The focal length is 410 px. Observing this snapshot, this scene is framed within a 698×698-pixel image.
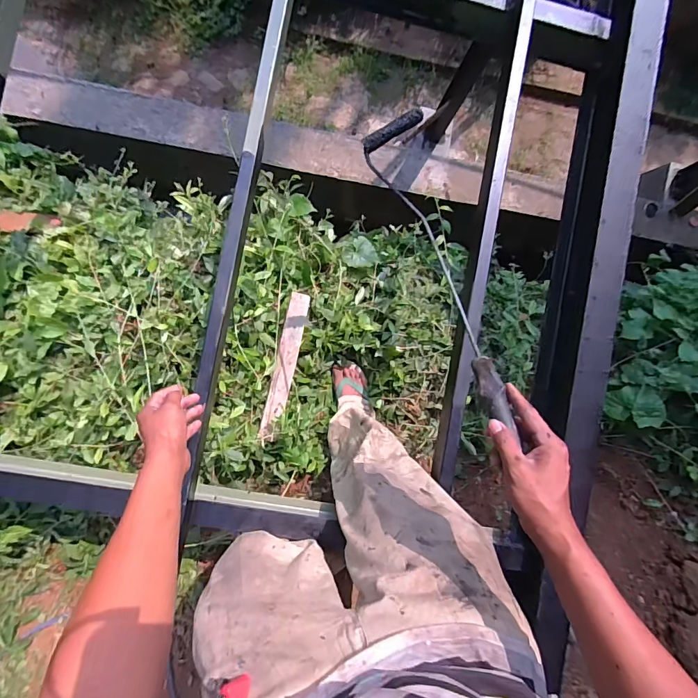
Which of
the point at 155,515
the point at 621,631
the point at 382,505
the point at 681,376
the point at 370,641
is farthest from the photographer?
the point at 681,376

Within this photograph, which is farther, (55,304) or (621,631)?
(55,304)

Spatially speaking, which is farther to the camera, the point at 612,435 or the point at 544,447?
the point at 612,435

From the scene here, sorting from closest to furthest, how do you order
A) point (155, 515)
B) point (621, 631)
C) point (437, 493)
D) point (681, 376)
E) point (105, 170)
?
point (621, 631) < point (155, 515) < point (437, 493) < point (681, 376) < point (105, 170)

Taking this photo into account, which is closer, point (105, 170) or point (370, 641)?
point (370, 641)

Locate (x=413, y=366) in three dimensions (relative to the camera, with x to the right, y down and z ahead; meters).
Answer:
(0.191, 0.051, 1.217)

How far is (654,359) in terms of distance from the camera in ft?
3.857

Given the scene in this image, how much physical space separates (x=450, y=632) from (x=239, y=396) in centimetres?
78.3

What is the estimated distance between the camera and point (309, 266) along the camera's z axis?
1177mm

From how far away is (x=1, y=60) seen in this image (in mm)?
783

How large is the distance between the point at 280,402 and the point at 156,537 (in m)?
0.692

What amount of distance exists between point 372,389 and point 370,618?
29.47 inches

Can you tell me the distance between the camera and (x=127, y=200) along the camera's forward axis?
4.459 feet

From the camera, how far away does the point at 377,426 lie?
38.86 inches

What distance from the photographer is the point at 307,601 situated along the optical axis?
59.9 cm

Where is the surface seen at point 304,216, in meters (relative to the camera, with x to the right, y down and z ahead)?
(-0.130, -0.389, 1.199)

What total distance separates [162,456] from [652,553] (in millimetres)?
1420

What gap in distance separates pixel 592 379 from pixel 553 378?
0.122 m

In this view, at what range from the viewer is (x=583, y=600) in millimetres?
390

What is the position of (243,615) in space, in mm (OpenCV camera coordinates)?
(-153, 387, 593)

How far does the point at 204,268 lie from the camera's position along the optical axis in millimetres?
1072

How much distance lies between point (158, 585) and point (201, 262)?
33.07 inches

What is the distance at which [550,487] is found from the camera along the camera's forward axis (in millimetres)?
433
